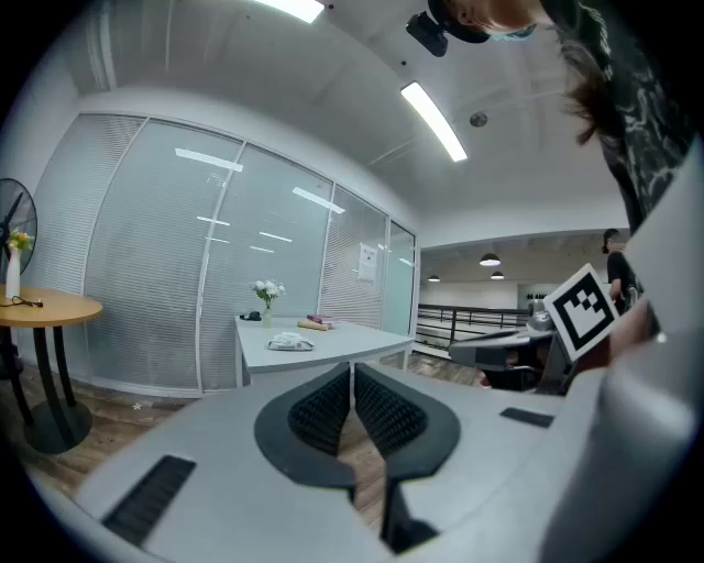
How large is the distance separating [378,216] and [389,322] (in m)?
1.762

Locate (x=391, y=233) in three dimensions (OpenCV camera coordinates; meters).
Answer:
(0.673, -0.852, 2.766)

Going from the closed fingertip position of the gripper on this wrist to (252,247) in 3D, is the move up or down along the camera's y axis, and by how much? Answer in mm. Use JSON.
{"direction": "up", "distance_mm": 366}

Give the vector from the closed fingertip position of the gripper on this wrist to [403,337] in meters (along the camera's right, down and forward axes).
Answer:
(0.361, 0.339, 1.032)

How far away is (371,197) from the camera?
2.396m

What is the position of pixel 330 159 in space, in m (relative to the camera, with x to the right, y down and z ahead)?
(-0.284, -1.631, 1.901)

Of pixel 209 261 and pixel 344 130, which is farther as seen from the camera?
pixel 344 130

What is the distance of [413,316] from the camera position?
3.179 meters

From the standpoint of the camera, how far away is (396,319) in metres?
2.847

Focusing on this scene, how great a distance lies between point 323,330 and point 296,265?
0.781 meters

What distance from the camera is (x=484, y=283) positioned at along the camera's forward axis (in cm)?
417.7

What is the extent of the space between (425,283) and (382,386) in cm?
541.3

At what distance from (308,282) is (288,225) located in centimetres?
61.0

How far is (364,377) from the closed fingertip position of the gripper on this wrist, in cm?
1.8

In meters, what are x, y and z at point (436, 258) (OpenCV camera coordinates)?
(2.410, -0.688, 4.451)

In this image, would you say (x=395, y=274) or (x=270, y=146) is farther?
(x=395, y=274)

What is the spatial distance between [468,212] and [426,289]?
279.4 cm

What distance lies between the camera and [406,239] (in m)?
3.113

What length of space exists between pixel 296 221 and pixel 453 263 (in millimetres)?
4538

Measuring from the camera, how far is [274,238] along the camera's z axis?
1.474 m

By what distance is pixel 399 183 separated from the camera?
295.5 cm

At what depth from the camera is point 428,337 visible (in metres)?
3.899

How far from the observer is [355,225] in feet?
7.151

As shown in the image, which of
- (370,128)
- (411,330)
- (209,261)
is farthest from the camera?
(411,330)

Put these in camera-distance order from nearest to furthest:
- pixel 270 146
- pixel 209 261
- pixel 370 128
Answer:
pixel 209 261 → pixel 270 146 → pixel 370 128

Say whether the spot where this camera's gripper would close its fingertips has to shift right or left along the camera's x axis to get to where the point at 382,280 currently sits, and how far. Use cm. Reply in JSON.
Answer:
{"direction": "right", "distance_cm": 45.8}

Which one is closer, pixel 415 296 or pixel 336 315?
pixel 336 315
